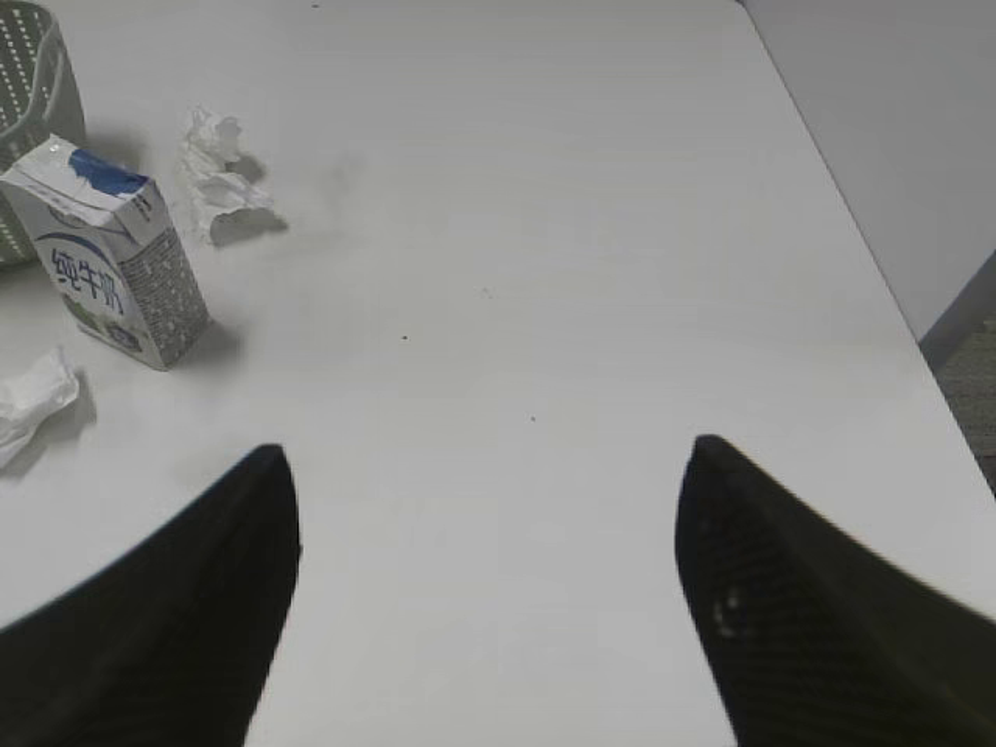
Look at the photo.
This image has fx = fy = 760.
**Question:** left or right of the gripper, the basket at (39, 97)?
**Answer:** I'd say left.

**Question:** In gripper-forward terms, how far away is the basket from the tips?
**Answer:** Estimated 357 mm.

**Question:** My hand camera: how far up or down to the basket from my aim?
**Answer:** Offset is 21 mm up.

